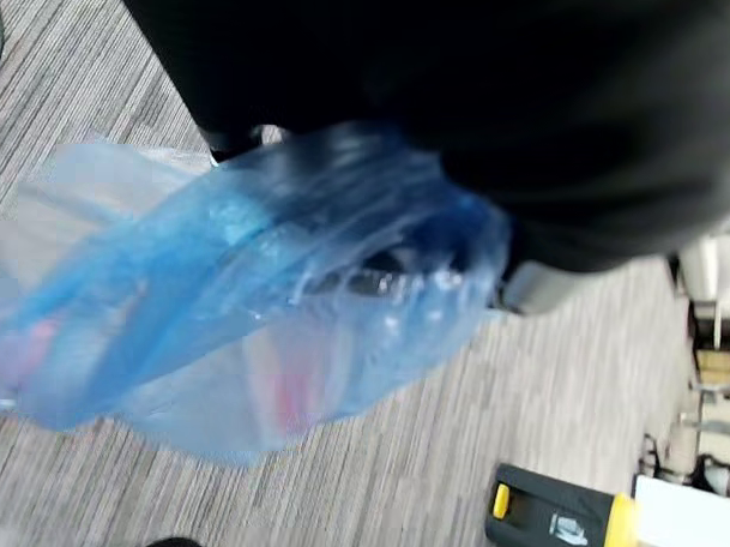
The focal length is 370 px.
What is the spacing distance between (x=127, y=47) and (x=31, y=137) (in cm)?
20.3

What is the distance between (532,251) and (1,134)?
69.8cm

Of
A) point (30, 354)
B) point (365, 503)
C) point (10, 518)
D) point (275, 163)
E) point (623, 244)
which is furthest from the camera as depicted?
point (365, 503)

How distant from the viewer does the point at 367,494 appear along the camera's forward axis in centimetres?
92.7

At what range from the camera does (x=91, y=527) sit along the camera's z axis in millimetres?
554

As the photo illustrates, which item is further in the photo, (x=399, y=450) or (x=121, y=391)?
(x=399, y=450)

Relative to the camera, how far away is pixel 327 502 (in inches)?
33.19

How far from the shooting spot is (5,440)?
49.7 centimetres

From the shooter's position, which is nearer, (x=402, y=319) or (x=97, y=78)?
(x=402, y=319)

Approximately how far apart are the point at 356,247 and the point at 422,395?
3.479 feet

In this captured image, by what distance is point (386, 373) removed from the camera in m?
0.117

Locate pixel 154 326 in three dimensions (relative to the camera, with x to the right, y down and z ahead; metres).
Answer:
(-0.054, 0.014, 0.097)

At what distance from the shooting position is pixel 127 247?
10.0 cm

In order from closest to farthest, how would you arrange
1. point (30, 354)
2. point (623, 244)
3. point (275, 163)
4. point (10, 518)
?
point (623, 244)
point (275, 163)
point (30, 354)
point (10, 518)

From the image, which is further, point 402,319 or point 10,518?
point 10,518

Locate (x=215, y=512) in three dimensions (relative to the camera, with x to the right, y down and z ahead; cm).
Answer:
(-27.7, 44.3, 67.5)

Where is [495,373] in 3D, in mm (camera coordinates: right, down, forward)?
(483, 371, 1364)

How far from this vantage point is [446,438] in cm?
115.8

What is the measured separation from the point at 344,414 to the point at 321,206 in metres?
0.075

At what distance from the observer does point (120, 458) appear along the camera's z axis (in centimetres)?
58.3

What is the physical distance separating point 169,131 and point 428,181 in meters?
0.691

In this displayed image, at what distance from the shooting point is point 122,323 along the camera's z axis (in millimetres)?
97

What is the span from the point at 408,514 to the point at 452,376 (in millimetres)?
418
